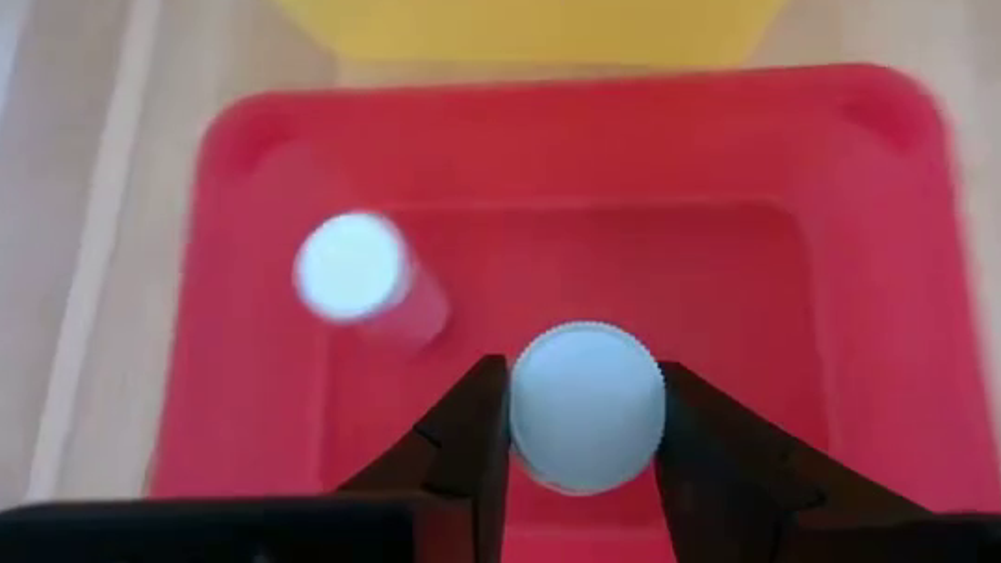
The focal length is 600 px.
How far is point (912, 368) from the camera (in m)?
0.150
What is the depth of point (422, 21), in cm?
20.2
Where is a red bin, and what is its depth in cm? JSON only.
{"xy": [866, 281], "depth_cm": 17.4}
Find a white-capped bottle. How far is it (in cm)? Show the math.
Pixel: (585, 404)
Edges: (587, 322), (587, 495)
Size in pixels = 495 − 322 = 173 px
Actual size ≈ 2.7 cm
Distance = focal length × actual size / size in pixels = 600 × 2.7 / 173 = 9.4 cm
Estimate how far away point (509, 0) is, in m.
0.187
